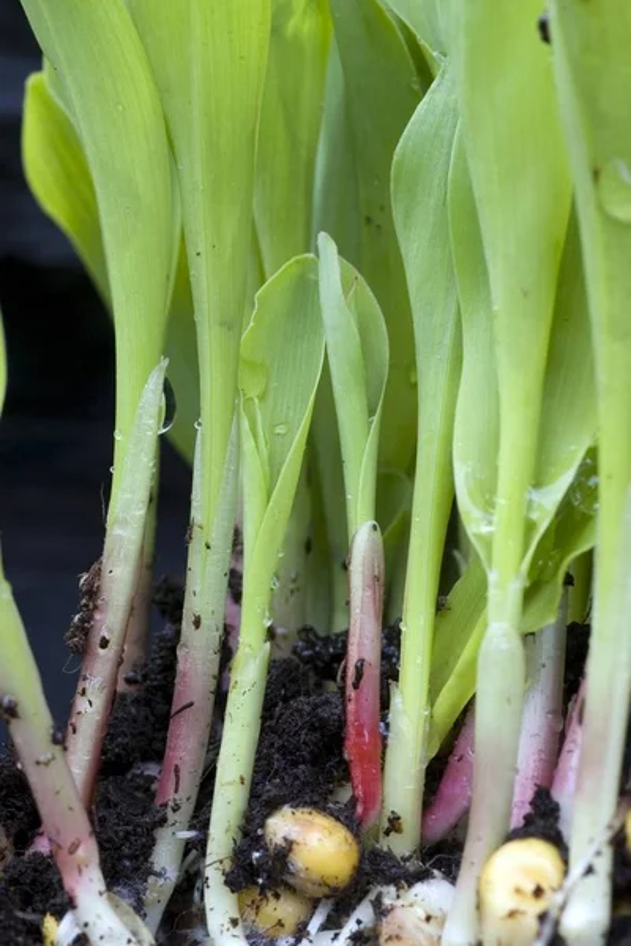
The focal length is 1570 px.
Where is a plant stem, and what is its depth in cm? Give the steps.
Pixel: (193, 680)
Endpoints: (155, 926), (235, 420)
Size in the image = √((235 - 155)² + (926 - 420)²) = 512 px
Physical size ≈ 5.1 cm
Distance = focal length · physical size / size in the image = 1570 · 5.1 / 512 = 15.6 cm
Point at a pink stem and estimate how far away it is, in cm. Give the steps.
Pixel: (366, 670)
Endpoints: (366, 522), (366, 828)
Size in the image = 828 - 522 = 306 px
Physical size ≈ 3.0 cm
Distance = focal length · physical size / size in the image = 1570 · 3.0 / 306 = 15.4 cm
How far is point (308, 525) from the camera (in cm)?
19.1
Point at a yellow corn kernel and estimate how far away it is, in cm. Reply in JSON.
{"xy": [313, 850], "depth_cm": 14.3}
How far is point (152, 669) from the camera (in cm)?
17.9
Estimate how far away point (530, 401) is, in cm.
13.9
